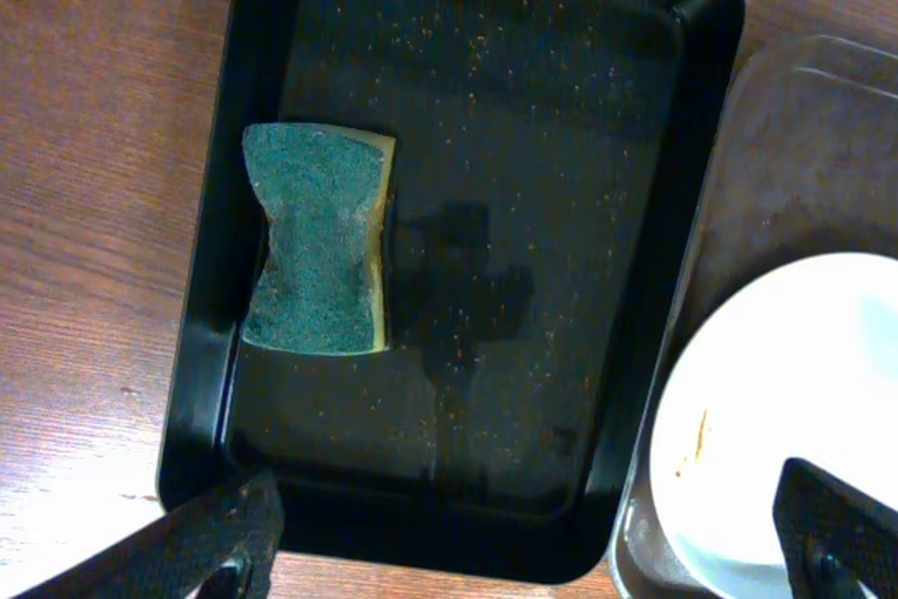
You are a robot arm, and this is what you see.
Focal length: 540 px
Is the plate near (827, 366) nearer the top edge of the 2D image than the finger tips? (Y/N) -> Y.
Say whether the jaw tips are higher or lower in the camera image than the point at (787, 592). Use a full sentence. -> In the camera image, the jaw tips appear higher than the point at (787, 592).
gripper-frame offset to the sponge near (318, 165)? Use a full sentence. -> The gripper should go 8.1 centimetres left, 2.8 centimetres up and 13.7 centimetres forward.
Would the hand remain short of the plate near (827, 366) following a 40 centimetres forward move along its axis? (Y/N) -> N
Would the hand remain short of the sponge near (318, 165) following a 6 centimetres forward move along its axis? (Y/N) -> Y
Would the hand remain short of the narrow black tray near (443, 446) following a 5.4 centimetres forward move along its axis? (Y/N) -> Y
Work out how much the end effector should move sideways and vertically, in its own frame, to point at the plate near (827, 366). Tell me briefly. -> It's 15.7 centimetres right and 8.4 centimetres down.
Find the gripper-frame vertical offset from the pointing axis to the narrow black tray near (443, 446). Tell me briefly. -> Move the gripper 10.7 centimetres down.
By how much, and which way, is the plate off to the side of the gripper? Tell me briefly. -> Something like 15.7 centimetres right.
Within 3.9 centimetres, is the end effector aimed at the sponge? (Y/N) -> N
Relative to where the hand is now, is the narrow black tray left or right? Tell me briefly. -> Going by the photo, left.
